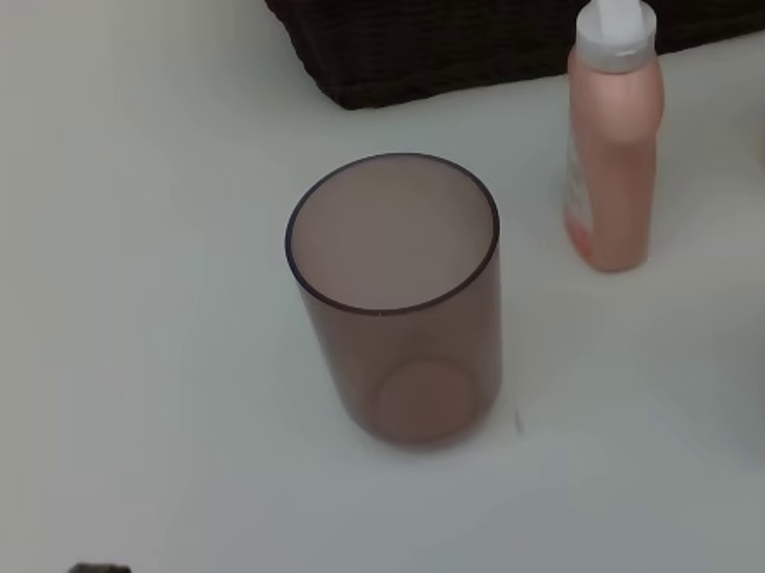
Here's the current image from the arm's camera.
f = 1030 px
the translucent brownish-pink cup measured width:
7cm
the white cap camera depth:
36cm
the translucent brownish-pink cup located at (393, 235) to the white cap located at (617, 24) dist:
11cm
